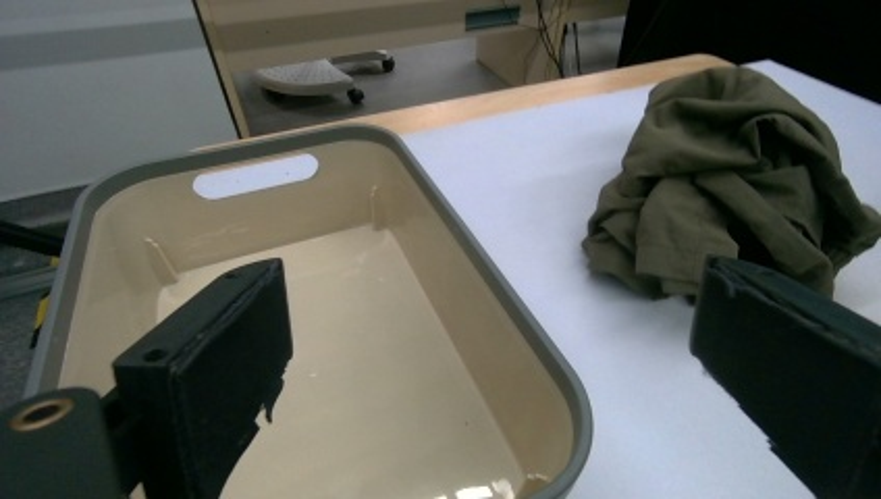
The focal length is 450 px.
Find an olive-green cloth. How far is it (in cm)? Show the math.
Position in the image: (730, 188)
Endpoints: (628, 147), (851, 259)
Span in the image = √((851 − 628)² + (259 − 147)²) = 250 px
True span ≈ 16.9 cm
Depth = focal length × true span ÷ span in the image = 450 × 16.9 ÷ 250 = 30.4 cm
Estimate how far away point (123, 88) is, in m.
1.21
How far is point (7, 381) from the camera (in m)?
0.94
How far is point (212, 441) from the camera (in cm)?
6.6
